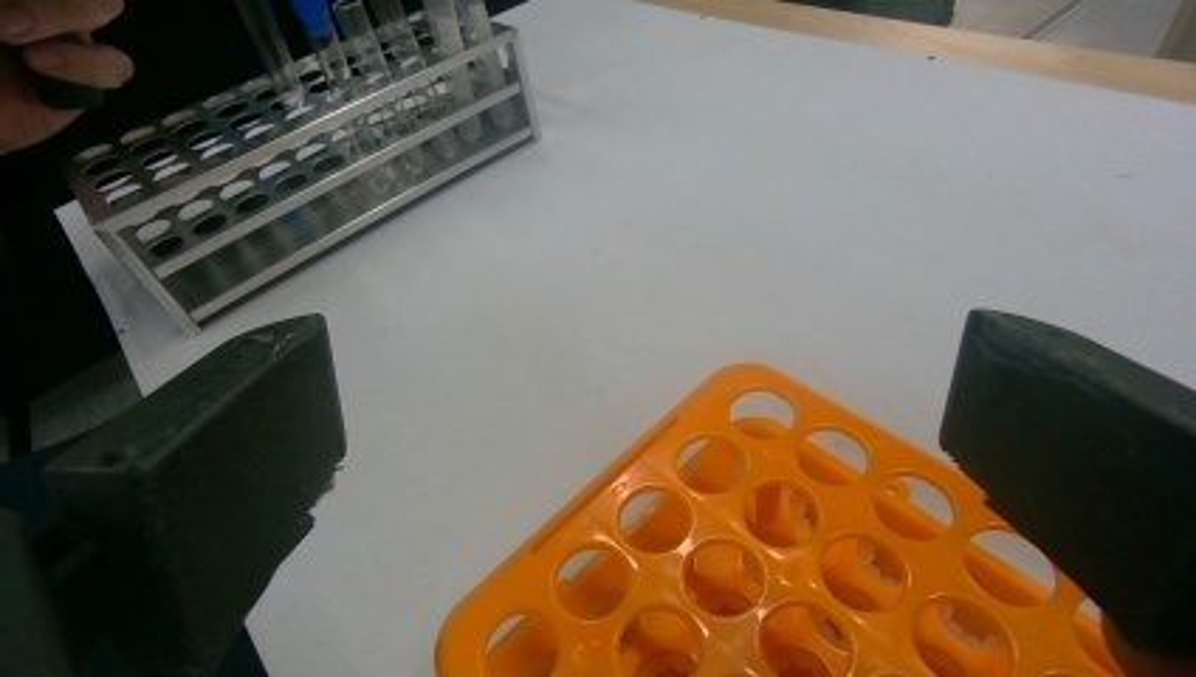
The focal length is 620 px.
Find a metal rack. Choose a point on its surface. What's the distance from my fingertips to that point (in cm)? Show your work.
Where the fingertips would meet: at (645, 374), depth: about 11.2 cm
Metal rack: at (181, 218), depth: about 30.2 cm
Ahead = object depth - fingertip depth = 30.2 - 11.2 = 19.0 cm
Right of the fingertips: about -21.5 cm
Down from the fingertips: about -6.6 cm
Straight-line distance = sqrt(ahead^2 + right^2 + down^2) = sqrt(19.0^2 + (-21.5)^2 + (-6.6)^2) = 29.4 cm
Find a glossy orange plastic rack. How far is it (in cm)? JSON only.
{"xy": [779, 545], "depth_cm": 15.1}
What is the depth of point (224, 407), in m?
0.065
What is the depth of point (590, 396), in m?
0.252
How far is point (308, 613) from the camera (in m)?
0.205
